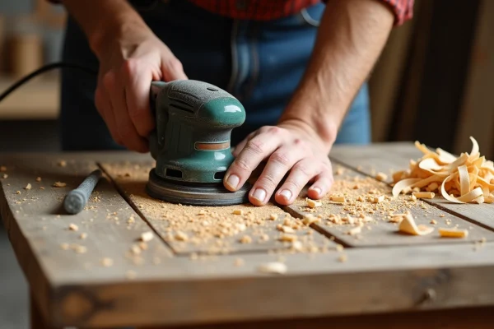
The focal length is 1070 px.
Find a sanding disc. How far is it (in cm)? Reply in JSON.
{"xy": [194, 192], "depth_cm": 127.5}
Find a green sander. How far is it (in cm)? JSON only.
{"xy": [193, 144], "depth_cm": 130.3}
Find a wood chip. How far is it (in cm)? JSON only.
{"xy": [413, 227], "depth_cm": 116.7}
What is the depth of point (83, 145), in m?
1.740
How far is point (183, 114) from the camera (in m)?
1.290
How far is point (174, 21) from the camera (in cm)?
168.6
